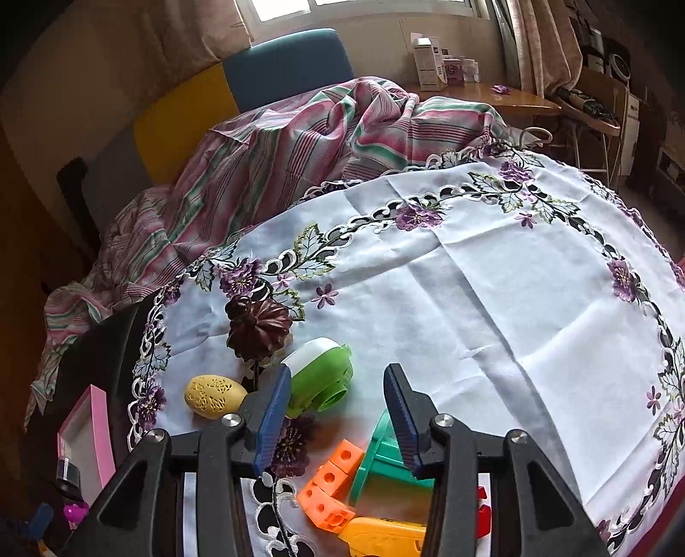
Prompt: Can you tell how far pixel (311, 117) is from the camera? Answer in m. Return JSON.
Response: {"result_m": 0.396}

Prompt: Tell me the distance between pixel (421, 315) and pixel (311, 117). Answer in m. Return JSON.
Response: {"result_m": 0.405}

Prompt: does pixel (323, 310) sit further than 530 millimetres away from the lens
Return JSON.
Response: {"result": false}

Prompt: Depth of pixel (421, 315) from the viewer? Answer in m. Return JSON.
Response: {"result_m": 0.226}

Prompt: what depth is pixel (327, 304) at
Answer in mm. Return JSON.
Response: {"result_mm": 262}

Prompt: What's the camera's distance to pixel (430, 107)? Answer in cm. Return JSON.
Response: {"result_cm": 35.6}

